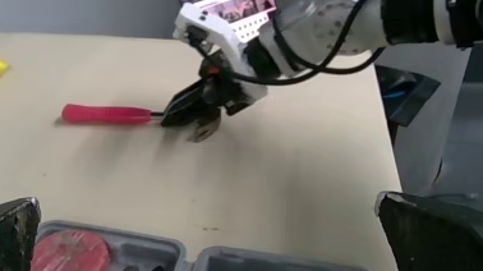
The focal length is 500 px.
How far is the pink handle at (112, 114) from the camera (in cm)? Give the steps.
Real size ≈ 10.1 cm
Edges: (61, 113), (151, 116)
Size in pixels = sqrt((151 - 61)^2 + (116 - 113)^2) = 90 px
Distance = focal length * real size / size in pixels = 500 * 10.1 / 90 = 56.1 cm
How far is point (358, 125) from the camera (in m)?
0.51
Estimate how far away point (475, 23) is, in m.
0.34
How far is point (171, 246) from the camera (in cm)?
35.0
